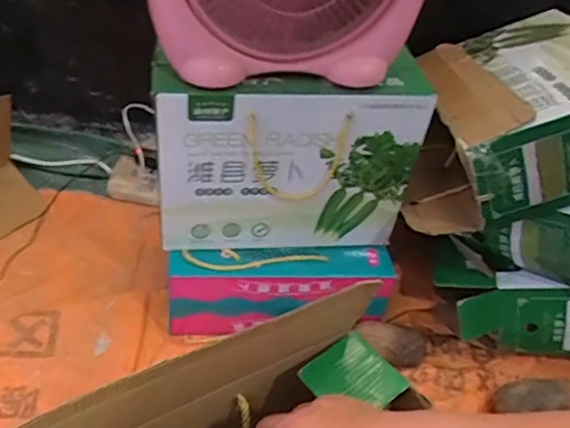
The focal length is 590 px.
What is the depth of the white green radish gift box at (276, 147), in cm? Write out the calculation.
Endpoints: (153, 101), (437, 101)
True span ≈ 40.0 cm
Apparent span = 437 − 153 = 284 px
Depth = focal length × true span ÷ apparent span = 590 × 40.0 ÷ 284 = 83.1 cm
